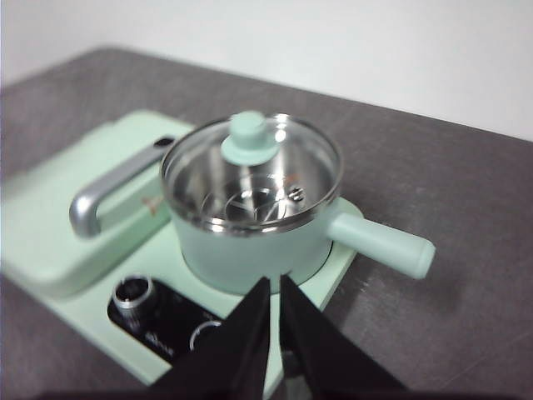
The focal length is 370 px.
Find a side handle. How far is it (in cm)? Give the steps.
Location: (382, 243)
Opposite edges: (330, 220), (430, 263)
Size in the image = √((430 - 330)² + (263 - 220)²) = 109 px
Actual size ≈ 8.2 cm
Depth = focal length × actual size / size in the image = 370 × 8.2 / 109 = 27.8 cm
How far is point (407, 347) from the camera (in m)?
0.352
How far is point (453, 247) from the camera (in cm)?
43.7
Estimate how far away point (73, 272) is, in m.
0.323
